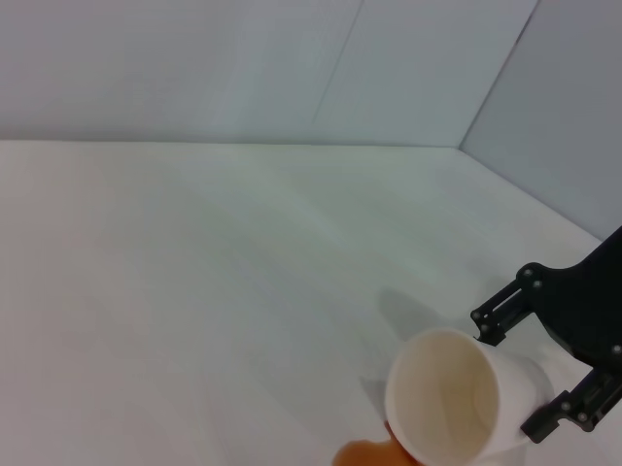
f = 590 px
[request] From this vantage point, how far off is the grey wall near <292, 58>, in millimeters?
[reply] That's 583 mm.
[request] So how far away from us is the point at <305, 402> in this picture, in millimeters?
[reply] It's roughly 329 mm from the lens.
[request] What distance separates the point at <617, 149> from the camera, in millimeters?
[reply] The depth is 819 mm.
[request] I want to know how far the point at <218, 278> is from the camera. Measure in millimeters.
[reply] Looks like 391 mm.
